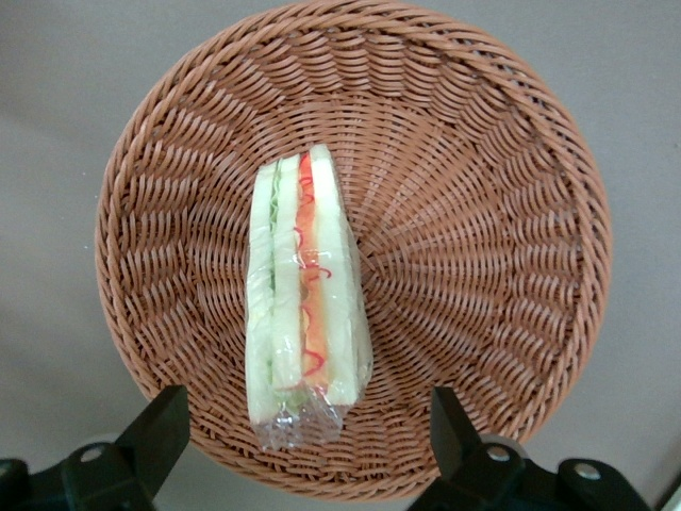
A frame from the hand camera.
- From the camera, how far is the round reddish-brown woven basket @ <501, 160>, in meters? Tell me briefly.
- Approximately 0.247 m.
- Can you see a sandwich? Write 1 for yes and 0 for no.
- 1
